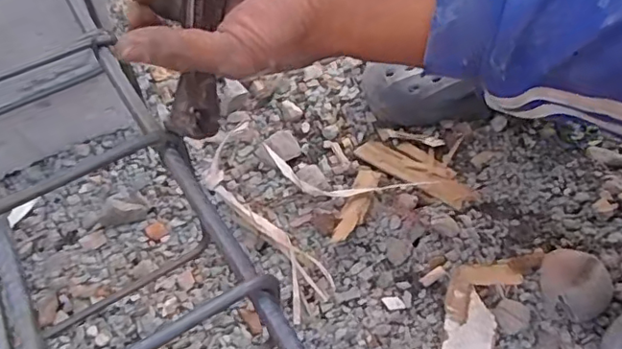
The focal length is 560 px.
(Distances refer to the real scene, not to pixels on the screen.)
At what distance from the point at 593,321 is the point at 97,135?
20.49 inches

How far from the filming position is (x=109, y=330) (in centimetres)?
47.6

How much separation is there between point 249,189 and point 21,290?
310 millimetres

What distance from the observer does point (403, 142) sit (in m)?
0.608

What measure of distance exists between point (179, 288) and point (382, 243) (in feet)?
0.631

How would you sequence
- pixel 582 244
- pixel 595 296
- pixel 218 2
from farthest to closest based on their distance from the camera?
pixel 582 244 → pixel 595 296 → pixel 218 2

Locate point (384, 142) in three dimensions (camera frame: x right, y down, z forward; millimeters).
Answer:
(80, -35, 609)

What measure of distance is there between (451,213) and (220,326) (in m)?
0.242

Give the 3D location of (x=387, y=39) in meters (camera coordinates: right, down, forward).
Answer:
(0.040, -0.071, 0.292)

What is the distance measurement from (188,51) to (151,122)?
0.300 feet

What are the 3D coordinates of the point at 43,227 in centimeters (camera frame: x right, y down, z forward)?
(-26.3, 5.2, 54.9)

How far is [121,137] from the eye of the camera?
625 mm

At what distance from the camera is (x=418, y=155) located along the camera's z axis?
59.4 centimetres

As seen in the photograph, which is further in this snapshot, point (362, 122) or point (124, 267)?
point (362, 122)

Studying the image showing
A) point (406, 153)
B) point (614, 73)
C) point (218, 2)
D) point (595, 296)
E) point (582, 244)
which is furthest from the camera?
point (406, 153)

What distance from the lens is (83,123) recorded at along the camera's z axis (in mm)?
598

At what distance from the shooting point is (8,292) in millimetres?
273

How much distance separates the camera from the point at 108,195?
1.885ft

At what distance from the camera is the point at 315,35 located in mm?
294

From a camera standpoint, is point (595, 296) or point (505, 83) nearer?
point (505, 83)

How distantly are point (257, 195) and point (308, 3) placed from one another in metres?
0.303

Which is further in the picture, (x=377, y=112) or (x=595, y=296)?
(x=377, y=112)

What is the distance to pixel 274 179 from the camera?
0.575 metres
